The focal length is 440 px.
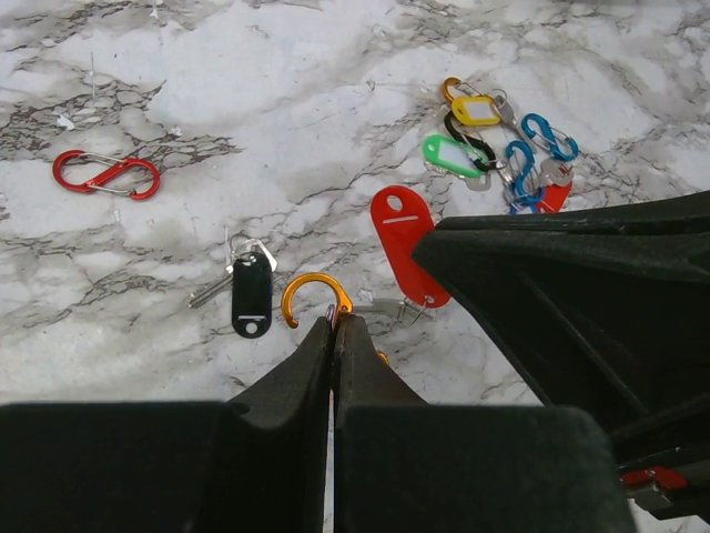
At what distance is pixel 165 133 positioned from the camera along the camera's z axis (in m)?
0.247

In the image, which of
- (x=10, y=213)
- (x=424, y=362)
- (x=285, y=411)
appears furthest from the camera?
(x=424, y=362)

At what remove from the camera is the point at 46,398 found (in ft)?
0.682

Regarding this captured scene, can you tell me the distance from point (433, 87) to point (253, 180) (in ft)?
0.496

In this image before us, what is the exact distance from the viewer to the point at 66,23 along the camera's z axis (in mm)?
240

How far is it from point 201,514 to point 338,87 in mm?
295

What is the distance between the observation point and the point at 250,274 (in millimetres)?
246

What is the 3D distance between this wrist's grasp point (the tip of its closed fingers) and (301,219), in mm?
129

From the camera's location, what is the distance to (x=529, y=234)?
123mm

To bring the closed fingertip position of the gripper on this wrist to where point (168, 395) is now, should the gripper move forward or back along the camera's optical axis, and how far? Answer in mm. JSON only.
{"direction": "forward", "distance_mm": 76}

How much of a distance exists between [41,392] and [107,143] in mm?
132

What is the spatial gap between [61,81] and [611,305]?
28.2 centimetres

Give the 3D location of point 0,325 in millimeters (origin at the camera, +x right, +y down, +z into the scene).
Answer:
(-173, 26, 207)

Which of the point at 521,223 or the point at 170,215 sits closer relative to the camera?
the point at 521,223

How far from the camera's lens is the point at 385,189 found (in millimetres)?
145

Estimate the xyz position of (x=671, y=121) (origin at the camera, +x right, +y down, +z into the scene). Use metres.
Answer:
(0.287, -0.138, 0.395)

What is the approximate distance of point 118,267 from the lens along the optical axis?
228 millimetres

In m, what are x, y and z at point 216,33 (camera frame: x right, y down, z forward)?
(-0.088, -0.148, 0.268)

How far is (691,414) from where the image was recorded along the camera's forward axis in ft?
0.339

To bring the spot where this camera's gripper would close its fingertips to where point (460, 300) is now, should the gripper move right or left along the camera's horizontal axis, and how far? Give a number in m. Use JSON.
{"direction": "right", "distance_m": 0.041}

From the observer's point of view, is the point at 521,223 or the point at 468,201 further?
the point at 468,201

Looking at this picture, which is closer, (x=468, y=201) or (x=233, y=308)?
(x=233, y=308)

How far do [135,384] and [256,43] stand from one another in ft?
0.708

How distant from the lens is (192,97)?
256mm

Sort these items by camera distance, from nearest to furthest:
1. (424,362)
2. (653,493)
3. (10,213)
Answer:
1. (653,493)
2. (10,213)
3. (424,362)

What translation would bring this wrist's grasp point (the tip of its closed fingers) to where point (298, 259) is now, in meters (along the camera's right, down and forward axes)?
(-0.029, -0.026, 0.111)

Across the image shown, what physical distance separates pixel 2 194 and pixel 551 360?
0.857 ft
